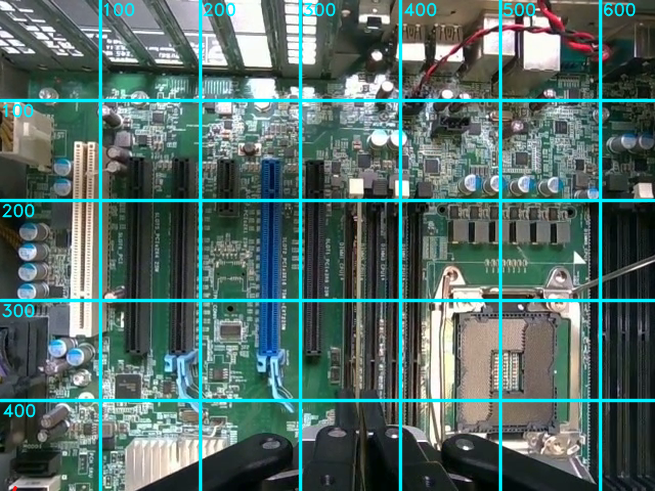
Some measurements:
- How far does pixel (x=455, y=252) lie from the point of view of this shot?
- Approximately 7.9 inches
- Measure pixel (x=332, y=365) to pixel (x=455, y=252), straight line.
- Approximately 3.3 inches
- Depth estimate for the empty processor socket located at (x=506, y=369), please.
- Approximately 7.8 inches
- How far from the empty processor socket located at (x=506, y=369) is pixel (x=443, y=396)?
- Approximately 1.3 inches
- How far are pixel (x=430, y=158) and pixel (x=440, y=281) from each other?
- Approximately 2.4 inches
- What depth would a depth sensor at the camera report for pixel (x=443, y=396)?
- Approximately 7.7 inches
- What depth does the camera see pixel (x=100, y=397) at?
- Approximately 7.5 inches
